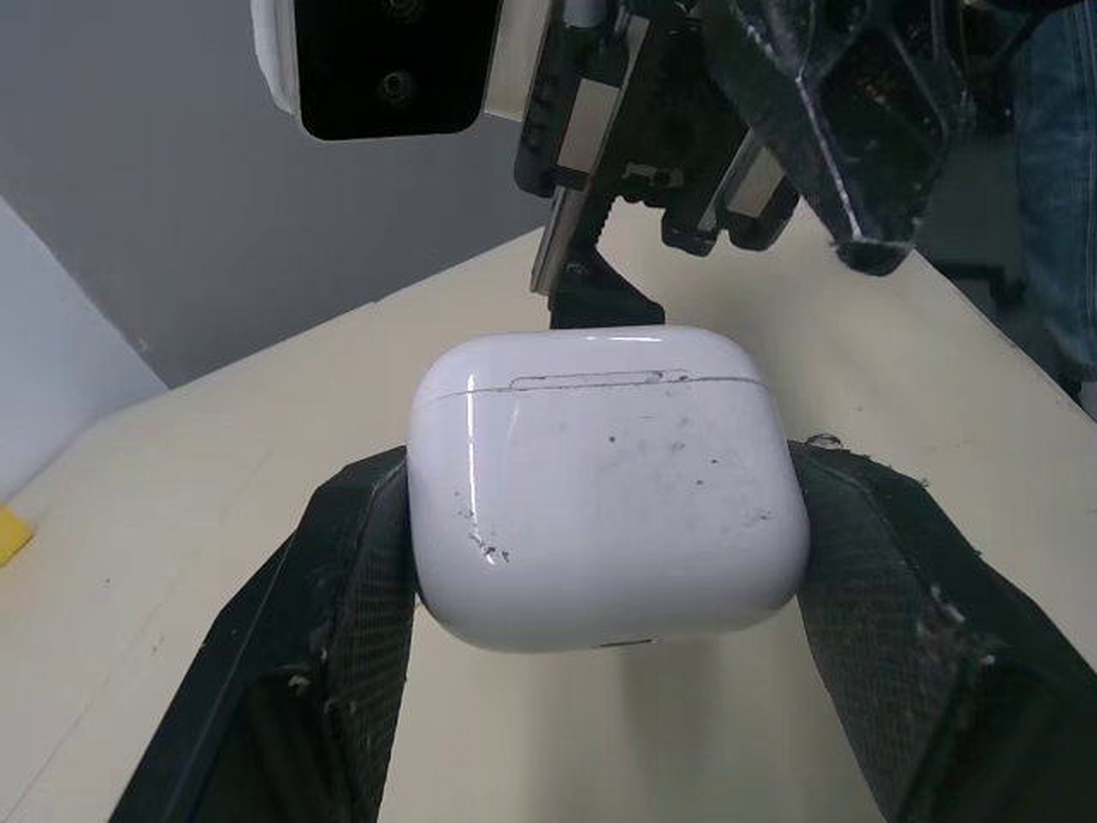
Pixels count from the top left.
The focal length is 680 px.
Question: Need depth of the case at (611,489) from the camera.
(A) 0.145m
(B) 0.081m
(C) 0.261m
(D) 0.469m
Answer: B

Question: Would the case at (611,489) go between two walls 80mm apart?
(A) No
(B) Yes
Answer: B

